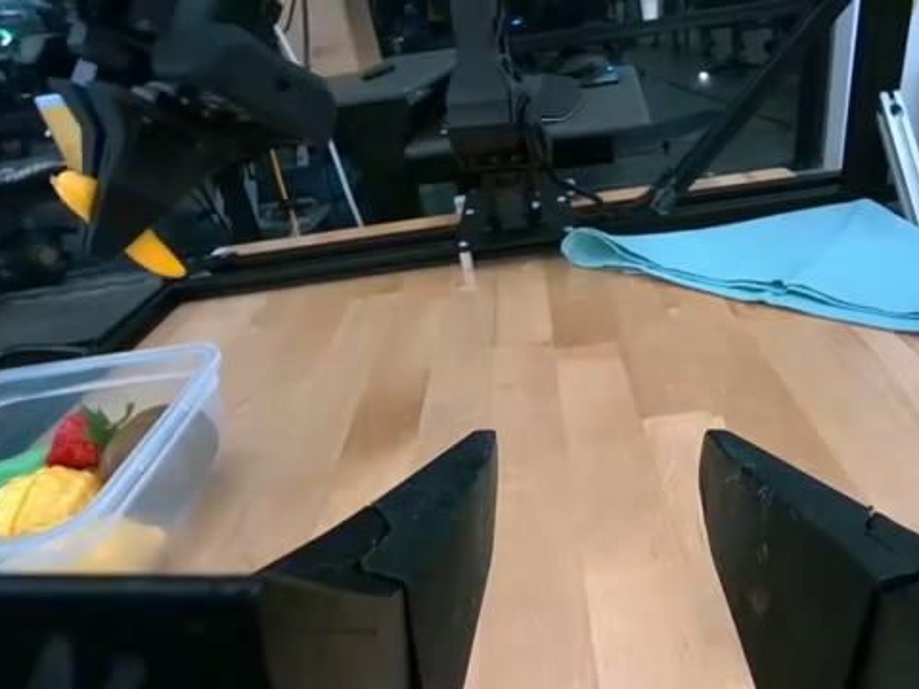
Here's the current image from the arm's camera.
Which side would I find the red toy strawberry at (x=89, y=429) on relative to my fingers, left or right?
Left.

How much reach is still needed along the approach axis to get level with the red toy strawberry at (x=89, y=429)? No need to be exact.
Roughly 22 centimetres.

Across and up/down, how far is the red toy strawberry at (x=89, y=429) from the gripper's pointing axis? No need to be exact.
28 centimetres left / 11 centimetres down.

